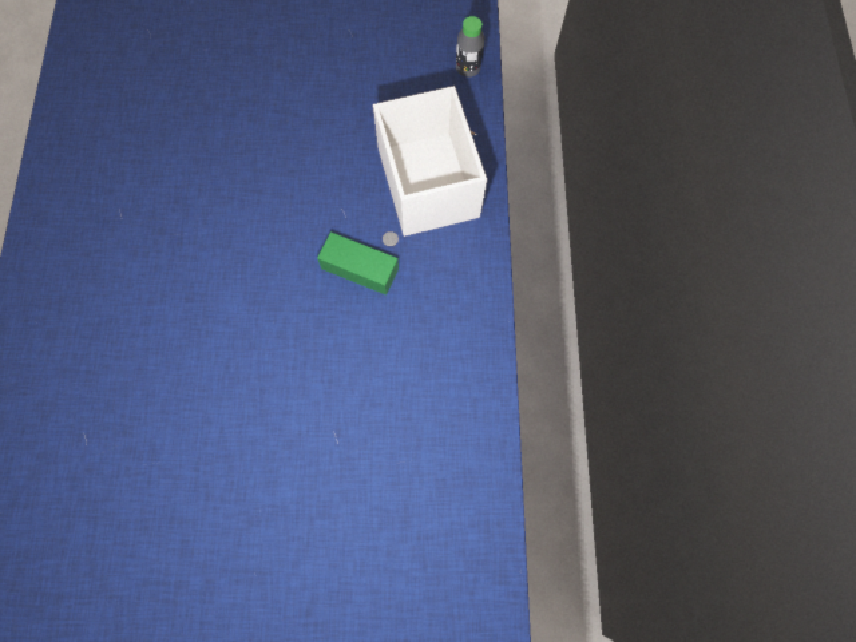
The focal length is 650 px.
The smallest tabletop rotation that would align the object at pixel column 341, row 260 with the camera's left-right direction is 23 deg.
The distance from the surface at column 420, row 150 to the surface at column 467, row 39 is 19.2 centimetres.
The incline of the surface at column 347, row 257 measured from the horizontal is 0 deg.
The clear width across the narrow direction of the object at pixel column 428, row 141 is 11.5 centimetres.
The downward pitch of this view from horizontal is 72 deg.
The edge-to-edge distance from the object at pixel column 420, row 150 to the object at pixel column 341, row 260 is 5.6 centimetres.
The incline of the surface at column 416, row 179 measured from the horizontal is 0 deg.
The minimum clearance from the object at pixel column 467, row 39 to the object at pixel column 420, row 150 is 11.5 centimetres.
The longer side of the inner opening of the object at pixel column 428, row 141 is 15.5 centimetres.
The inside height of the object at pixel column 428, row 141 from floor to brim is 11.1 centimetres.
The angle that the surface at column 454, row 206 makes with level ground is 90 deg.
